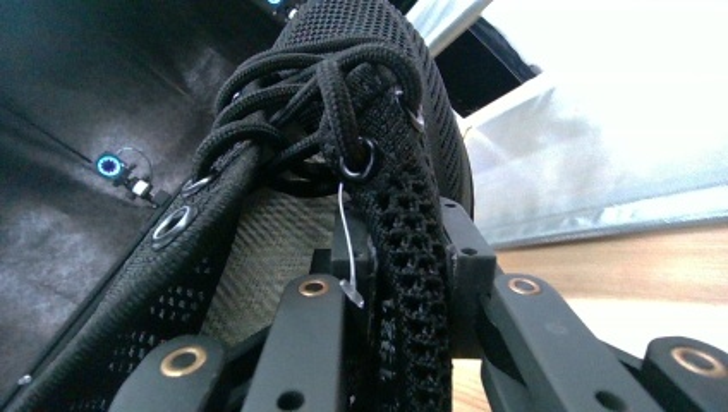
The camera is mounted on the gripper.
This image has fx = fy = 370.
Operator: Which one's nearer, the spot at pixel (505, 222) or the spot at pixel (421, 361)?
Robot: The nearer to the camera, of the spot at pixel (505, 222) and the spot at pixel (421, 361), is the spot at pixel (421, 361).
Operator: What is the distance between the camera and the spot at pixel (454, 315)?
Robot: The depth of the spot at pixel (454, 315) is 7.9 centimeters.
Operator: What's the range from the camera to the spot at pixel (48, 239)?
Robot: Measured from the camera, the spot at pixel (48, 239) is 105.1 centimeters away.
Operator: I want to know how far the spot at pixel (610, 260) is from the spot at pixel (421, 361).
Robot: The distance from the spot at pixel (610, 260) to the spot at pixel (421, 361) is 25.4 centimeters.
